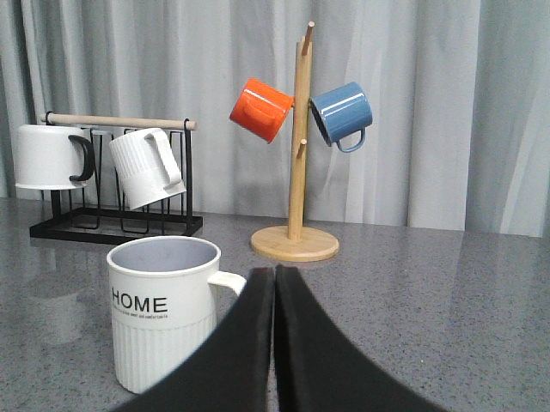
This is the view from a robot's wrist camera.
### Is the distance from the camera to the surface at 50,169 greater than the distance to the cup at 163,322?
yep

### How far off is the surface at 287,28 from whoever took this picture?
~29 inches

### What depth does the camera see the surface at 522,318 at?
~18 inches

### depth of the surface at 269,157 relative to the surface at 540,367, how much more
~17 inches

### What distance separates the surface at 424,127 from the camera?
~29 inches

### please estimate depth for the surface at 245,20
~30 inches

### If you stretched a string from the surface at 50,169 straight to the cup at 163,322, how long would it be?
~17 inches

